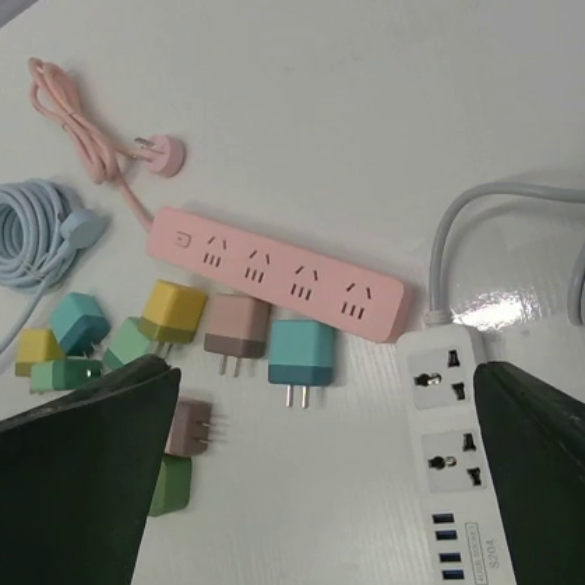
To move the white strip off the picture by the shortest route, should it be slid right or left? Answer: Right
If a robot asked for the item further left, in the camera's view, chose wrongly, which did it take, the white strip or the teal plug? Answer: The white strip
